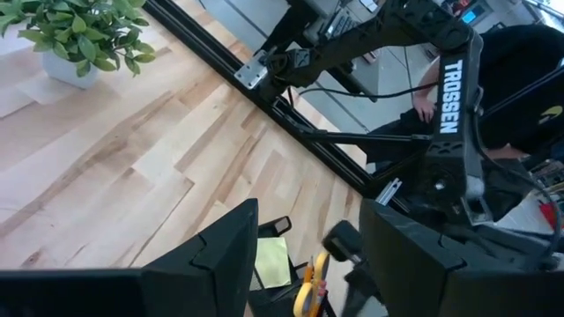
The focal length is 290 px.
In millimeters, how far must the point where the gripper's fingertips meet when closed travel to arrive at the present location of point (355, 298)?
246

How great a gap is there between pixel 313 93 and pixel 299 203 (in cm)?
204.0

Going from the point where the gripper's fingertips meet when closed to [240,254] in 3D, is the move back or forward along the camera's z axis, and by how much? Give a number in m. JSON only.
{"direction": "back", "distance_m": 0.033}

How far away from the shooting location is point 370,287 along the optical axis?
302mm

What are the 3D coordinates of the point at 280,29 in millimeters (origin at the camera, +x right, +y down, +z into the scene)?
(-13, -446, 964)

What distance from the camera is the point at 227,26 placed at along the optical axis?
236.1cm

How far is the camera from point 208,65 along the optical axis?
0.635 metres

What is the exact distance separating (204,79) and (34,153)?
13.15 inches

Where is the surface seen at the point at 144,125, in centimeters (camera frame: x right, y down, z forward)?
(-22.5, -5.7, 45.8)

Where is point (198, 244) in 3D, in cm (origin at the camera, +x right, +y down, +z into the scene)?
(-2.1, 2.0, 6.9)

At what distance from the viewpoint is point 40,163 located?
0.341 m

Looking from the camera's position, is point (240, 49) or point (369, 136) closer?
point (369, 136)

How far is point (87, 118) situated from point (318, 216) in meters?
0.442

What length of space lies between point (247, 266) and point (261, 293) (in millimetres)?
373

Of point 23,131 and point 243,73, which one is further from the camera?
point 243,73

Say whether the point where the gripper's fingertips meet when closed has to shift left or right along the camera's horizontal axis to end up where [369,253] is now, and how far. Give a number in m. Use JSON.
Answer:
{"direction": "right", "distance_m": 0.018}

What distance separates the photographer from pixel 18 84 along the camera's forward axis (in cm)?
37.3

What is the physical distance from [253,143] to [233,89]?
0.146 meters

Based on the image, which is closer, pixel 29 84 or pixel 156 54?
pixel 29 84

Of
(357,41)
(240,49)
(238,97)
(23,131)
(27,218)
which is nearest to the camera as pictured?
(27,218)

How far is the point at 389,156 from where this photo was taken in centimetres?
71.7

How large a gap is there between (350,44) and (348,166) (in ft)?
1.124

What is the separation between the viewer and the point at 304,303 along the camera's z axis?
1.029 ft

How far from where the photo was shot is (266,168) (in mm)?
579

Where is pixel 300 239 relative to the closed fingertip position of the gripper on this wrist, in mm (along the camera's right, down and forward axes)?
(19, 128, 427)

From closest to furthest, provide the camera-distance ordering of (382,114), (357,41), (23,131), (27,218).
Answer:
1. (27,218)
2. (23,131)
3. (357,41)
4. (382,114)

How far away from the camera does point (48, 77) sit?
0.401m
